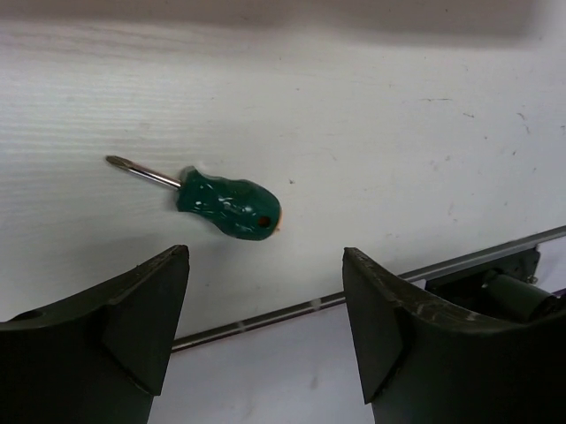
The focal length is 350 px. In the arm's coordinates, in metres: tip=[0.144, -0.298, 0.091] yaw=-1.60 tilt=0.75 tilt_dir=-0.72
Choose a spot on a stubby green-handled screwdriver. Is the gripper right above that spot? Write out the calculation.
Stubby green-handled screwdriver: pixel (239, 207)
Going straight down, the gripper lands at: (220, 220)
Error right in the image ≈ 0.010 m
Error up in the image ≈ 0.007 m
Image right, in the arm's axes = (cos(yaw), sin(yaw)) = (cos(-1.60), sin(-1.60)) = (-0.029, -1.000)
Image up, in the arm's axes = (-sin(yaw), cos(yaw)) = (1.000, -0.029)
Move = error right · image right + error up · image up = 0.010 · (-0.029, -1.000) + 0.007 · (1.000, -0.029) = (0.007, -0.010) m
New position = tip + move = (0.144, -0.298) + (0.007, -0.010) = (0.151, -0.308) m
Length of the move = √(0.007² + (-0.010)²) = 0.012 m
Lined up (within 0.02 m)? 0.012 < 0.02, so yes
